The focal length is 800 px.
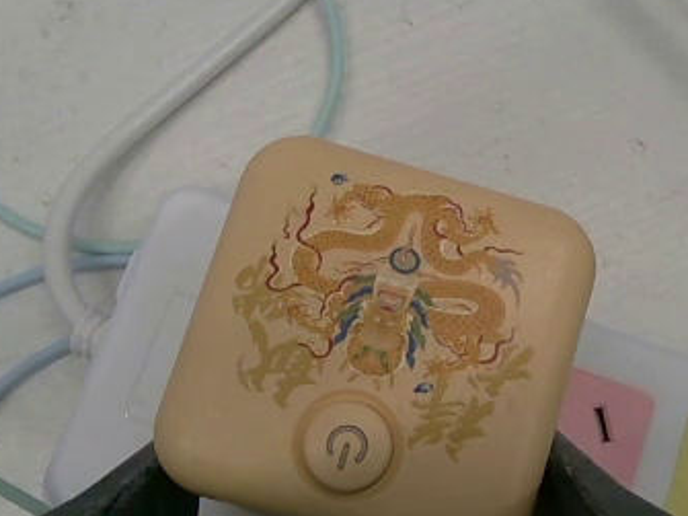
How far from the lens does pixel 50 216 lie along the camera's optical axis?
21.6 centimetres

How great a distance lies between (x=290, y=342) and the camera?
11.2cm

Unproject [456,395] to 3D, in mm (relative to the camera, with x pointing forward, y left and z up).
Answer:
(109, -16, -19)

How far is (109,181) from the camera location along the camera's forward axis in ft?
0.724

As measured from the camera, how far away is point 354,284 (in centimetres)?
11.4

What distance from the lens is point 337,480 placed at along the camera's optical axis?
106 mm

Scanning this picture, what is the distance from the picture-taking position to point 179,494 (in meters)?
0.129

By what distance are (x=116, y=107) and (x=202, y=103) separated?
0.023 metres

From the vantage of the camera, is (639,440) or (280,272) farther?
(639,440)

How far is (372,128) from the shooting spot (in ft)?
0.736

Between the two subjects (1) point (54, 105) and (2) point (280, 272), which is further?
(1) point (54, 105)

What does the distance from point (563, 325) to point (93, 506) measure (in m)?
0.068

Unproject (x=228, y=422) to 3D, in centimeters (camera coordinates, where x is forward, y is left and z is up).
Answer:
(11.0, 1.6, -2.3)

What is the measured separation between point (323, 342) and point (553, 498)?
0.138ft

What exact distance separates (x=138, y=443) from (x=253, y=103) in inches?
4.04

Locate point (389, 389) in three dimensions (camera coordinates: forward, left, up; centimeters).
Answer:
(10.9, -0.6, -1.8)

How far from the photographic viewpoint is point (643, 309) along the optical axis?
20.9 centimetres

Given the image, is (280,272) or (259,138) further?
(259,138)

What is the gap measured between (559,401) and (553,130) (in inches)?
5.06

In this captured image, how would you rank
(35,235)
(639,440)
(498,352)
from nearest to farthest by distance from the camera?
(498,352) < (639,440) < (35,235)

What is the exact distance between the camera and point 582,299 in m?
0.115

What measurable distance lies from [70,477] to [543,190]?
0.138 m

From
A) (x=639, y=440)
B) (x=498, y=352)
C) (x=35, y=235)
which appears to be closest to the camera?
(x=498, y=352)
